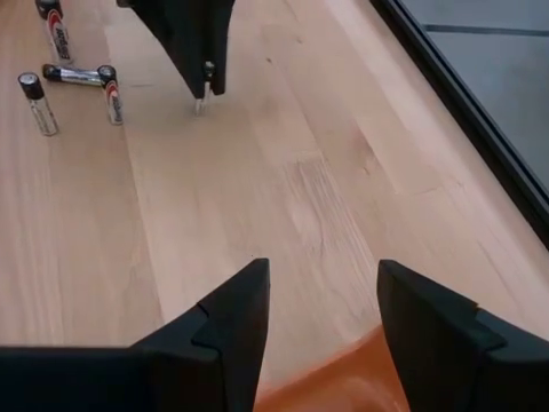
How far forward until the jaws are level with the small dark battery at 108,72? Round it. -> approx. 13 centimetres
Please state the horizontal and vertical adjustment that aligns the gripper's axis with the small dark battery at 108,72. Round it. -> left by 12 centimetres, then up by 5 centimetres
